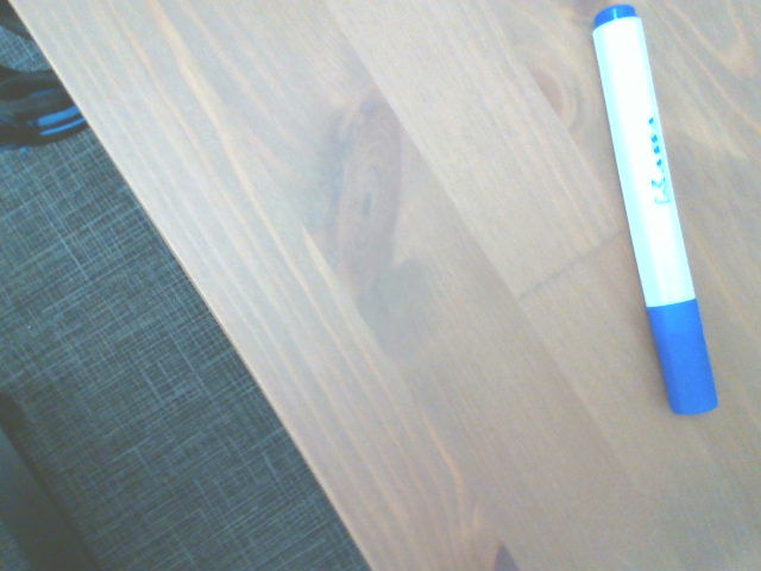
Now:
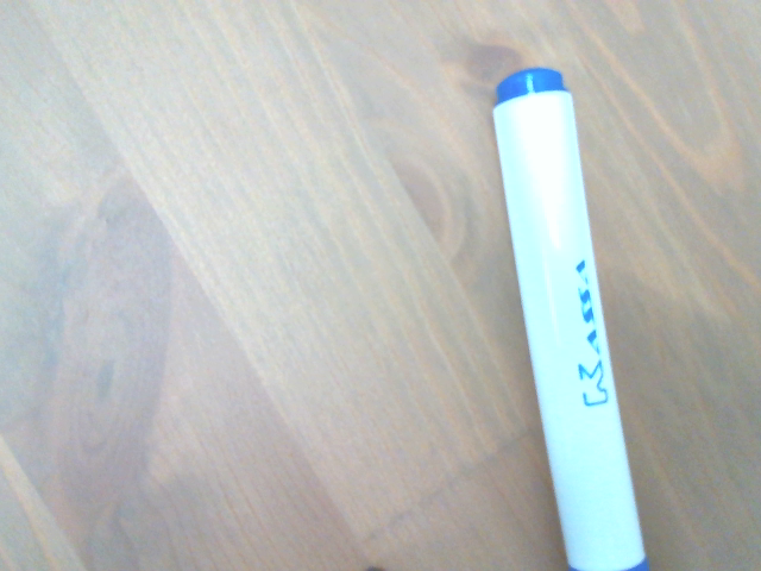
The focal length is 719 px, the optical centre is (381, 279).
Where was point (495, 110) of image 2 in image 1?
[593, 32]
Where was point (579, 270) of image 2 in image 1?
[650, 123]
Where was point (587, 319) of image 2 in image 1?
[656, 152]
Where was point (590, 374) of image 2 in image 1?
[658, 185]
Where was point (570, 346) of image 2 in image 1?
[645, 168]
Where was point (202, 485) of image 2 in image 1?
[423, 265]
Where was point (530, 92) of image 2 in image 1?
[615, 18]
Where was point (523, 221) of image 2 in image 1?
[613, 98]
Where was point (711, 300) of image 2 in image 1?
[736, 147]
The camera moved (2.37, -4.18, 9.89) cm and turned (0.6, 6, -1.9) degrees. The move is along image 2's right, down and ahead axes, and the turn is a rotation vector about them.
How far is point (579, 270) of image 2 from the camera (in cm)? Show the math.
In image 1: (650, 123)
Lens distortion: small
Without the rotation = (650, 123) rotated by (-0.6, -6, 1.9) degrees = (571, 143)
Disparity in y = 143 - 270 = -127 px
Pixels from centre = 143 - 279 = -136 px
Depth = (focal length * move down - pixels from centre * move ahead) / disparity = (719 * (-4.18) - (-136) * 9.89) / (-127) = (-3005.42 - (-1345.04)) / (-127) = -1660.38 / (-127) = 13.1 cm
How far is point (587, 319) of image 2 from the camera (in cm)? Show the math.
In image 1: (656, 152)
Lens distortion: small
Without the rotation = (656, 152) rotated by (-0.6, -6, 1.9) degrees = (576, 172)
Disparity in y = 172 - 319 = -147 px
Pixels from centre = 172 - 279 = -107 px
Depth = (focal length * move down - pixels from centre * move ahead) / disparity = (719 * (-4.18) - (-107) * 9.89) / (-147) = (-3005.42 - (-1058.23)) / (-147) = -1947.19 / (-147) = 13.2 cm
